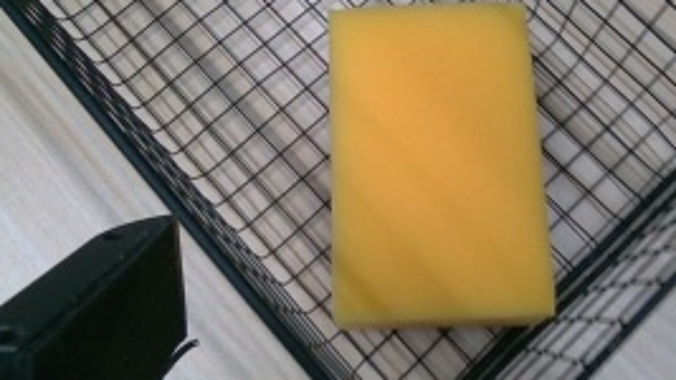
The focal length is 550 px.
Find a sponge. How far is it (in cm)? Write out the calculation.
Position in the image: (436, 160)
Endpoints: (435, 6), (445, 325)
Apparent span = sqrt((445 - 435)^2 + (325 - 6)^2) = 319 px
True span ≈ 9.9 cm
Distance from the camera = focal length * true span / apparent span = 550 * 9.9 / 319 = 17.1 cm
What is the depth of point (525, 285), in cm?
15.6
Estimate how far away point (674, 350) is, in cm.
19.8
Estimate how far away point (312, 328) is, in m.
0.195
